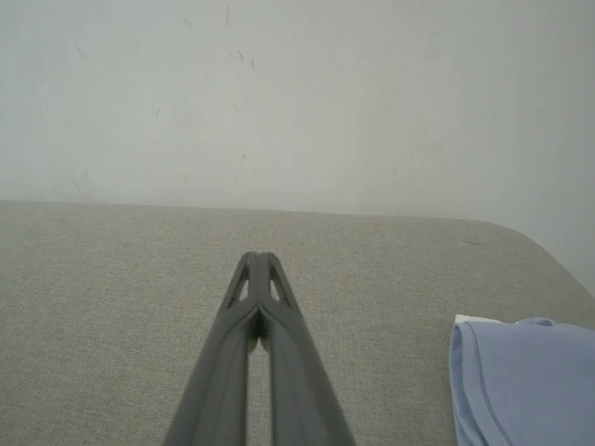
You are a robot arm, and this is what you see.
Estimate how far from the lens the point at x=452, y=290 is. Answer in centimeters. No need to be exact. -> 32
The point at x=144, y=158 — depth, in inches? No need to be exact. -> 23
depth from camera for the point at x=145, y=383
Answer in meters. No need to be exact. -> 0.21
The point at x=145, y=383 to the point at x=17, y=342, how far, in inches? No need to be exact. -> 5
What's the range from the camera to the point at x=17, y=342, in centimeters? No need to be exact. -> 23
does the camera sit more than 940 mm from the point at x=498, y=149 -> no
